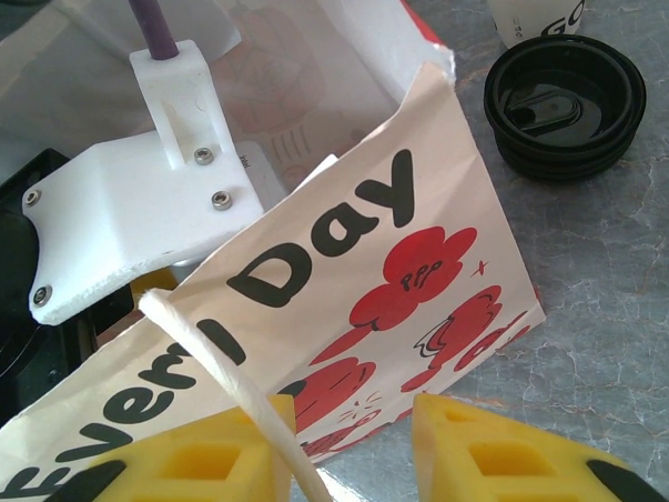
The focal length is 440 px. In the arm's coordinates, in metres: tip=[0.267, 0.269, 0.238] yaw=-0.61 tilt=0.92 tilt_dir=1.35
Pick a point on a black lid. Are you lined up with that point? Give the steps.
Black lid: pixel (565, 98)
Spot straight below the gripper: (506, 414)
Offset right in the image ~ 0.068 m
Offset up in the image ~ 0.190 m
Image right, in the arm's axes = (cos(yaw), sin(yaw)) = (cos(-0.61), sin(-0.61)) = (0.820, -0.573)
Image up, in the arm's axes = (-sin(yaw), cos(yaw)) = (0.573, 0.820)
Move = offset right * image right + offset up * image up = 0.068 * (0.820, -0.573) + 0.190 * (0.573, 0.820) = (0.165, 0.117) m
Goal = tip + move = (0.267, 0.269) + (0.165, 0.117) = (0.432, 0.386) m
Distance to move = sqrt(0.165**2 + 0.117**2) = 0.202 m
Lined up (within 0.02 m)? 0.202 >= 0.02, so no
